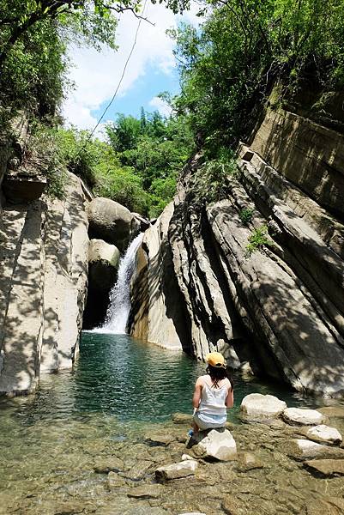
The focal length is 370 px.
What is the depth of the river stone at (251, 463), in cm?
473.4
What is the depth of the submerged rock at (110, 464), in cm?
466.8
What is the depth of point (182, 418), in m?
6.52
